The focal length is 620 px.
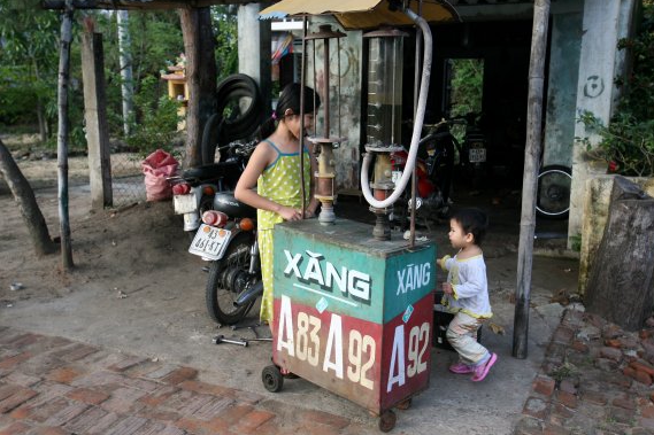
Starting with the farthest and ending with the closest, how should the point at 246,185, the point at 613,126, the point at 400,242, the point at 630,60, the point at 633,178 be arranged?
the point at 630,60, the point at 613,126, the point at 633,178, the point at 246,185, the point at 400,242

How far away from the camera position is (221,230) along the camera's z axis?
184 inches

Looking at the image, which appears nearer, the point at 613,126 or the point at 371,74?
the point at 371,74

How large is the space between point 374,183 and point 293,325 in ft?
3.04

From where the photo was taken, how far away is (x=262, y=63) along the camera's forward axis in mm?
8263

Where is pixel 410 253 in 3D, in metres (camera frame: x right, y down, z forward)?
(0.42, 0.18, 3.11)

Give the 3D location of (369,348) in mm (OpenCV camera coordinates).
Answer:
(214, 657, 3090)

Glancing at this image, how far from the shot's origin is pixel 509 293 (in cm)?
542

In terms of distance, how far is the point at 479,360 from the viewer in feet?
12.5

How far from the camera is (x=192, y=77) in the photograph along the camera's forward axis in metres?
7.55

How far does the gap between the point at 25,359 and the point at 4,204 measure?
5.59 m

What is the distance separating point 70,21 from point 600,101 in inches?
208

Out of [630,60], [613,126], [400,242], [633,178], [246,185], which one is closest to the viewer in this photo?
[400,242]

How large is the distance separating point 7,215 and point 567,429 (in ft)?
24.9

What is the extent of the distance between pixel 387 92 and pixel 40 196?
797cm

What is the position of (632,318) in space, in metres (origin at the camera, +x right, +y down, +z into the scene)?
(2.32, 0.77, 4.64)

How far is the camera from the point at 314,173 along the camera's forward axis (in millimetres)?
3890

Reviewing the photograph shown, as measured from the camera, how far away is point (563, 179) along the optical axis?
7.62m

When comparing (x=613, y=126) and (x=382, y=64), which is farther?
(x=613, y=126)

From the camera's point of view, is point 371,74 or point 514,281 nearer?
point 371,74

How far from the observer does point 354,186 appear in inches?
369

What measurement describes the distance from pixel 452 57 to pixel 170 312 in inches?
382

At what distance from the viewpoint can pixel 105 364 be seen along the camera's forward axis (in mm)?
4118
